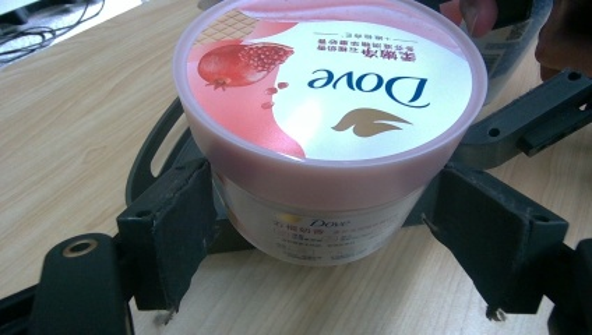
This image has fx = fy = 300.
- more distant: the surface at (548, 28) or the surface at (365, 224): the surface at (548, 28)
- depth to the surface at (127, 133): 25.3 centimetres
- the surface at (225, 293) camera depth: 17.2 centimetres
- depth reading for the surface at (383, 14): 9.6 centimetres
